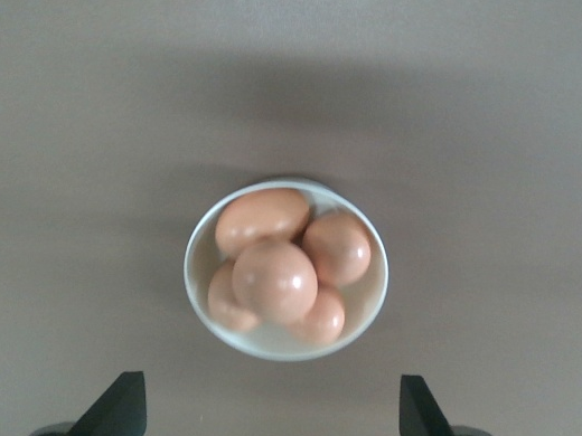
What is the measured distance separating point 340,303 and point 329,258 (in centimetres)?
3.8

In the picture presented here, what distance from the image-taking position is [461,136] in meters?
0.26

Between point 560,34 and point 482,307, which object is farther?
point 482,307

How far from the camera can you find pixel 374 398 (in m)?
0.34

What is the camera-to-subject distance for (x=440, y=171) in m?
0.27

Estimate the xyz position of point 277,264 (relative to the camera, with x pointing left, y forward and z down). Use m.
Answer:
(0.007, 0.227, 0.024)

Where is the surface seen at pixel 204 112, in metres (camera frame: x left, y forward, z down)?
(0.052, 0.263, -0.063)

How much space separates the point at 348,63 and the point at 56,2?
6.50 inches

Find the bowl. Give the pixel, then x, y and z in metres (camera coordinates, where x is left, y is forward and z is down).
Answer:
(282, 350), at (0.005, 0.276, 0.085)

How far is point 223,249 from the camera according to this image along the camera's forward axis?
254 millimetres

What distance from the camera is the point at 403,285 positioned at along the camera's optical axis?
0.30 metres

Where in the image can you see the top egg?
(274, 280)

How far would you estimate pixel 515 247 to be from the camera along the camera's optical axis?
0.29 m

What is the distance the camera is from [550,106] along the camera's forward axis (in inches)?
9.92

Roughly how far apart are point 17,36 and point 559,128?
0.32 meters

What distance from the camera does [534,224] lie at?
0.920 ft

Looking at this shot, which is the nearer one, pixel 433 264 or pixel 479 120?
pixel 479 120

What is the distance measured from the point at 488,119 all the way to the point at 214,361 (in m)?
0.26

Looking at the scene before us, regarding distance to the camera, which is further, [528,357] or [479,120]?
[528,357]
